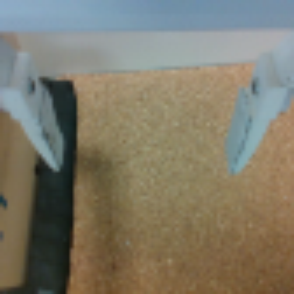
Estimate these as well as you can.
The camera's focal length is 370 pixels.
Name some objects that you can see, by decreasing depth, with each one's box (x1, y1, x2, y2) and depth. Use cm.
cardboard box: [0, 112, 35, 290]; 40.6 cm
black tray: [4, 80, 77, 294]; 27.7 cm

